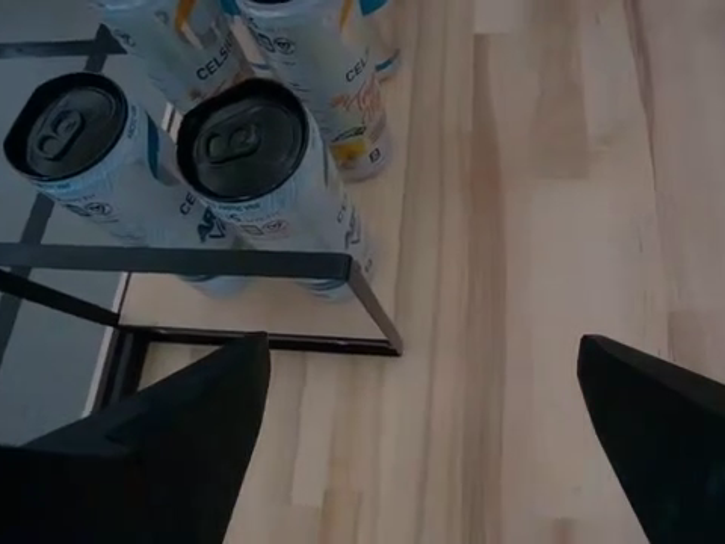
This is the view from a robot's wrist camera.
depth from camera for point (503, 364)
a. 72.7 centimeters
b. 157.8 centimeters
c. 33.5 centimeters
c. 33.5 centimeters
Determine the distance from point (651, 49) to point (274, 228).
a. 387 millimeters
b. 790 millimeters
a. 387 millimeters
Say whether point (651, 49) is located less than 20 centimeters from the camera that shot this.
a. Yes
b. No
b. No
